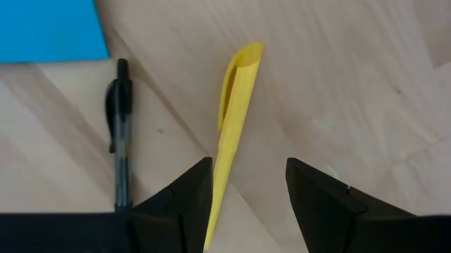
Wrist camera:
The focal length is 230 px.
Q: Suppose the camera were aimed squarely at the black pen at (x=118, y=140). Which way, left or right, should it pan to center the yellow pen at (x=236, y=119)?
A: right
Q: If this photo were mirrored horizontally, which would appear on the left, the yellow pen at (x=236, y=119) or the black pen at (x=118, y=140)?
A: the yellow pen
